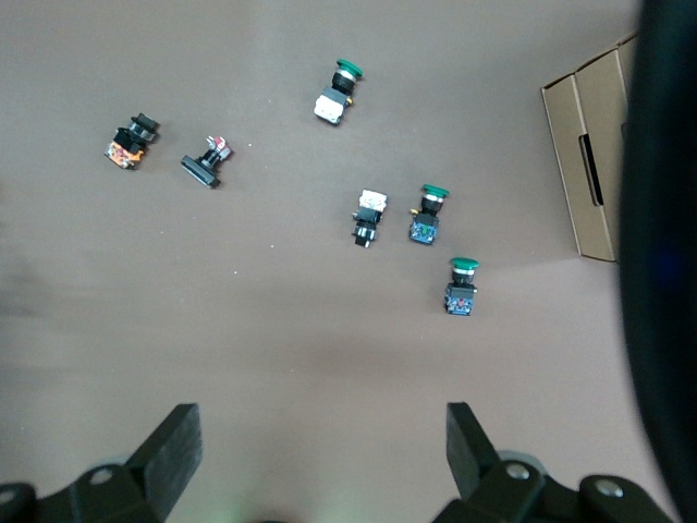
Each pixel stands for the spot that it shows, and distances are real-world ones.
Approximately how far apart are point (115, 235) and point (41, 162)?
0.480ft

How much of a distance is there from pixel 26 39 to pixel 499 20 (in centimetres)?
65.1

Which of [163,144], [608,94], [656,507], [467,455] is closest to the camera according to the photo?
[656,507]

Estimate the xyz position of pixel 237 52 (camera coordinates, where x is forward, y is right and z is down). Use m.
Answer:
(0.578, -0.156, -0.291)

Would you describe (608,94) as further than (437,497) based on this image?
No

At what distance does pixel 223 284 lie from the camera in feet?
2.058

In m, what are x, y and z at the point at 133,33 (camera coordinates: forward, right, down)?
(0.578, -0.301, -0.318)

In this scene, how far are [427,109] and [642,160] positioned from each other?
1.272 feet

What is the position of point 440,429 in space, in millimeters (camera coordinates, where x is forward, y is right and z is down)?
(652, 139, 259)

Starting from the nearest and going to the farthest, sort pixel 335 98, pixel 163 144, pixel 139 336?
pixel 335 98 → pixel 163 144 → pixel 139 336

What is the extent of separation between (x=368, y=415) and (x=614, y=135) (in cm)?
49.7

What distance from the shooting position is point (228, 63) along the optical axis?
581 mm

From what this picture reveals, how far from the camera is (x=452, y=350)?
633mm

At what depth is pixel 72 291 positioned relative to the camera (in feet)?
2.082

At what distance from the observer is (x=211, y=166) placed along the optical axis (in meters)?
0.587

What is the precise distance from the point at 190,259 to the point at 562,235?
0.544 metres

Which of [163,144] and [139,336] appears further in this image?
[139,336]

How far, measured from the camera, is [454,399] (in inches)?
25.36

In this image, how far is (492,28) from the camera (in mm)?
566

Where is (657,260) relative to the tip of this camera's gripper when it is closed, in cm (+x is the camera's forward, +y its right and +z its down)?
(5.6, 17.2, -6.1)

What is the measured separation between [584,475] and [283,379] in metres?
0.501

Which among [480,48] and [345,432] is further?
[345,432]

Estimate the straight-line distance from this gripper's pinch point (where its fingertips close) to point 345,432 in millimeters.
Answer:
534

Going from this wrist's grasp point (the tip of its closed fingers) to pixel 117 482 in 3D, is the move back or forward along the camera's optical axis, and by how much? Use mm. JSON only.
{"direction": "back", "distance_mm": 59}

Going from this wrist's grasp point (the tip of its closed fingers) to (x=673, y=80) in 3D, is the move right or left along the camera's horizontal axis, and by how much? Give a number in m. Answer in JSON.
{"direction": "right", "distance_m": 0.185}

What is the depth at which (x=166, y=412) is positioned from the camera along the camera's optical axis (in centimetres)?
66.0

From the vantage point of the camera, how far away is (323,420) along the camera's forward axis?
0.655m
